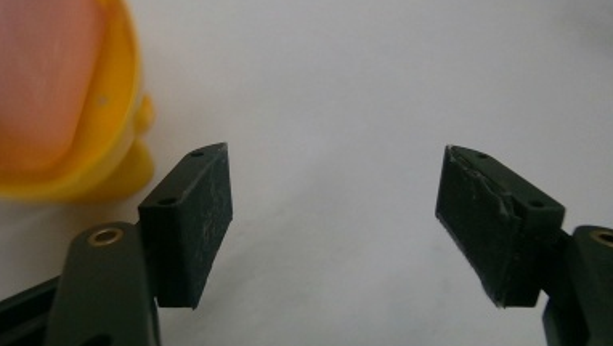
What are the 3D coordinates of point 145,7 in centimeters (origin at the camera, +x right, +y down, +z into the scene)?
(-9.1, -9.4, 19.9)

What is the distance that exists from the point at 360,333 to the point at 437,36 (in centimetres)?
21.6

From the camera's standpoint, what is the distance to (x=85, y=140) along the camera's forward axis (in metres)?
0.122

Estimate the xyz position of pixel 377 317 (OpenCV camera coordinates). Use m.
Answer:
(0.029, 0.059, 0.139)

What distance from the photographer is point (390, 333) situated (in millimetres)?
137

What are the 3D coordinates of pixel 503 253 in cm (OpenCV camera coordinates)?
(4.4, 1.8, 7.7)

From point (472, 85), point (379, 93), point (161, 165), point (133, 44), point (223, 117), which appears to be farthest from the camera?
point (472, 85)

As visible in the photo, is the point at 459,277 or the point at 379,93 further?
the point at 379,93

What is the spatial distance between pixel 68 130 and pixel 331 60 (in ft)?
0.477

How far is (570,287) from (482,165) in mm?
36

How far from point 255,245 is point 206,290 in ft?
0.084

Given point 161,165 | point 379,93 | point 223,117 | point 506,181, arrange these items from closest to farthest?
point 506,181 < point 161,165 < point 223,117 < point 379,93

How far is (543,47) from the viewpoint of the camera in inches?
11.02

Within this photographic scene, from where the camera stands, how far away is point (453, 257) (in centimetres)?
16.2

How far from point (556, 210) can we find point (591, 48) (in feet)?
1.057

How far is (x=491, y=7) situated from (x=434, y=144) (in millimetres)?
180

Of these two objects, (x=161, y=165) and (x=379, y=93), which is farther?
(x=379, y=93)

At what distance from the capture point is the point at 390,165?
7.14 inches

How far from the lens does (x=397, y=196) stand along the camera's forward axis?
0.172 metres

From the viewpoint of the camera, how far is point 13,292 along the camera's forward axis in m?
0.116

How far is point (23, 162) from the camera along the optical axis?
4.20 inches

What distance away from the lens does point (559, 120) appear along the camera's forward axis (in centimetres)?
23.5

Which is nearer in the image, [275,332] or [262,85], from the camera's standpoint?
[275,332]
